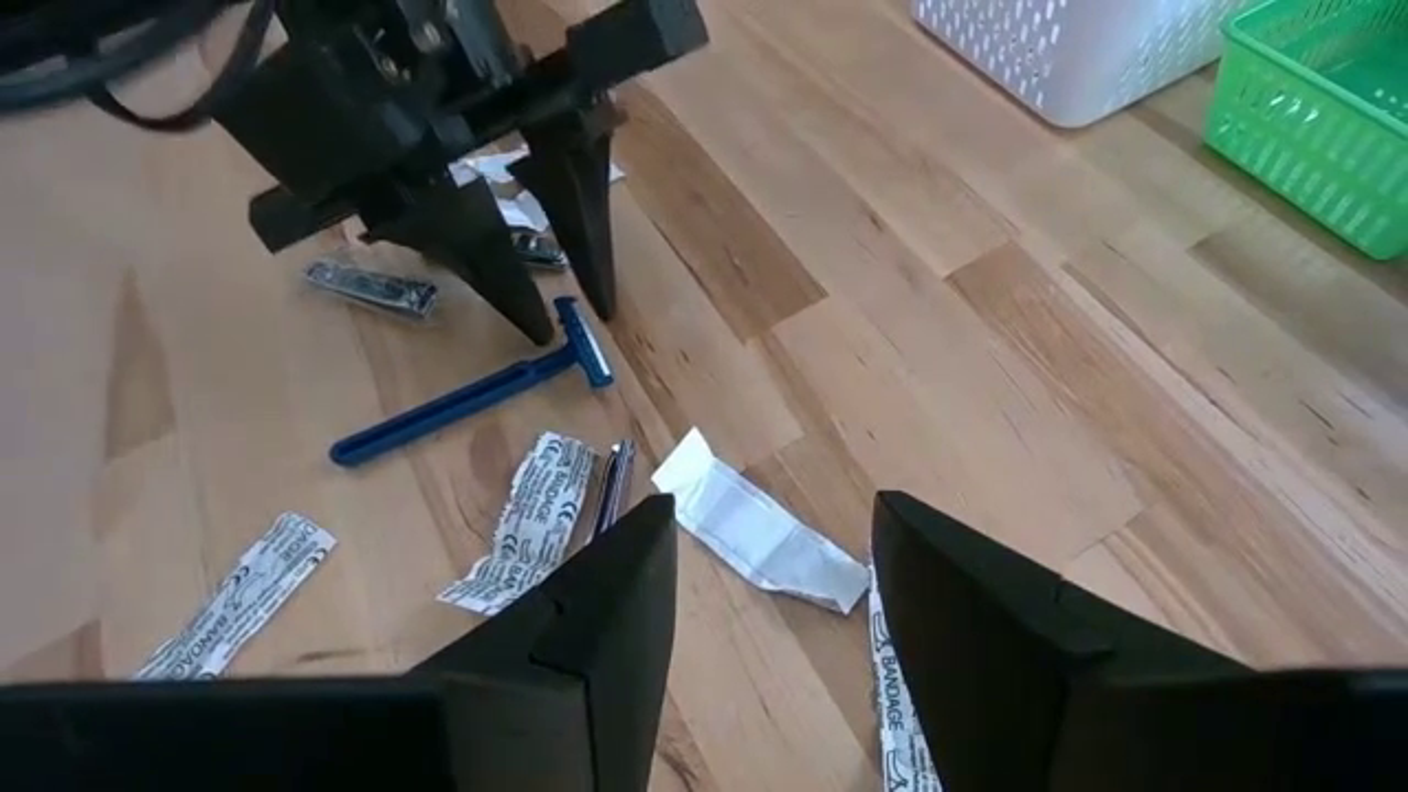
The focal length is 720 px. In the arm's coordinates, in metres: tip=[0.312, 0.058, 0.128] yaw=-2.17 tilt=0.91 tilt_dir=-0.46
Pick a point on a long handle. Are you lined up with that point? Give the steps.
Long handle: at (500, 386)
Spot straight below the gripper: (825, 676)
Error right in the image ≈ -0.122 m
Error up in the image ≈ 0.112 m
Image right, in the arm's axes = (cos(yaw), sin(yaw)) = (cos(-2.17), sin(-2.17)) = (-0.564, -0.826)
Image up, in the arm's axes = (-sin(yaw), cos(yaw)) = (0.826, -0.564)
Move = error right * image right + error up * image up = -0.122 * (-0.564, -0.826) + 0.112 * (0.826, -0.564) = (0.161, 0.038) m
Goal = tip + move = (0.312, 0.058) + (0.161, 0.038) = (0.473, 0.096) m
Length of the move = sqrt(0.161^2 + 0.038^2) = 0.165 m
Lined up (within 0.02 m)? 0.165 >= 0.02, so no
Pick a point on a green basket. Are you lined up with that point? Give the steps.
Green basket: at (1307, 122)
Spot straight below the gripper: (825, 676)
Error right in the image ≈ 0.198 m
Error up in the image ≈ 0.189 m
Image right, in the arm's axes = (cos(yaw), sin(yaw)) = (cos(-2.17), sin(-2.17)) = (-0.564, -0.826)
Image up, in the arm's axes = (-sin(yaw), cos(yaw)) = (0.826, -0.564)
Move = error right * image right + error up * image up = 0.198 * (-0.564, -0.826) + 0.189 * (0.826, -0.564) = (0.044, -0.270) m
Goal = tip + move = (0.312, 0.058) + (0.044, -0.270) = (0.356, -0.212) m
Length of the move = sqrt(0.044^2 + (-0.270)^2) = 0.274 m
Lined up (within 0.02 m)? 0.274 >= 0.02, so no
